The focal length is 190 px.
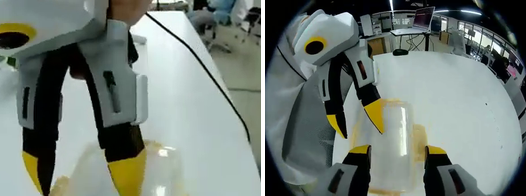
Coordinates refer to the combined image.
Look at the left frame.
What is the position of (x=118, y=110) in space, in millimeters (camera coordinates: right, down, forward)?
(-8, 8, 115)

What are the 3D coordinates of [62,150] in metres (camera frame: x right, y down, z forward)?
(-0.118, 0.084, 0.299)

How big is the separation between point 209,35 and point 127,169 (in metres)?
3.555

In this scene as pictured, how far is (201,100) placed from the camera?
0.370 meters

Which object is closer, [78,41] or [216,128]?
[78,41]

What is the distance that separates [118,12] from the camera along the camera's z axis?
0.125m

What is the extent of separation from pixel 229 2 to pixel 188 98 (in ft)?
9.997

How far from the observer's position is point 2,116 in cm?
43.2

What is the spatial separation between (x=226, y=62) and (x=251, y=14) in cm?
163.8

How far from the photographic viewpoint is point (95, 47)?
11.5 centimetres

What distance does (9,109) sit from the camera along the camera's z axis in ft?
1.505

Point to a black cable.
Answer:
(216, 83)

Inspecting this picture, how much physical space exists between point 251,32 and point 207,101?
4.166 m

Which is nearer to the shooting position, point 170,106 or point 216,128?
point 216,128

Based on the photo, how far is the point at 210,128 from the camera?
301 millimetres

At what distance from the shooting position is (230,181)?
0.686 ft

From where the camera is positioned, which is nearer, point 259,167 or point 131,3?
point 131,3

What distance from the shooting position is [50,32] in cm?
9.1
